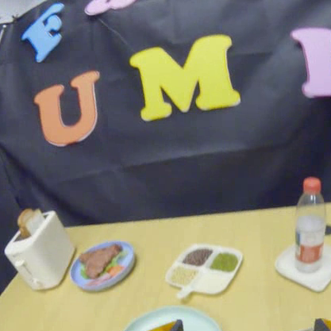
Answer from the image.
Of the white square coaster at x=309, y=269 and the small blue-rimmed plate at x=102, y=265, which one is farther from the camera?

The more distant is the small blue-rimmed plate.

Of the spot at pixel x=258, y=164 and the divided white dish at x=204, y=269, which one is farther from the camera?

The more distant is the spot at pixel x=258, y=164.

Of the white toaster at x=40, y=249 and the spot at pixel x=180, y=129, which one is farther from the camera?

The more distant is the spot at pixel x=180, y=129.

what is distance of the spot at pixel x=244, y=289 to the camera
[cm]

Depth: 44.7 centimetres.

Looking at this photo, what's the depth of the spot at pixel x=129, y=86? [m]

0.894 metres, roughly.

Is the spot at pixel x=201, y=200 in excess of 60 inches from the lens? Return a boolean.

False

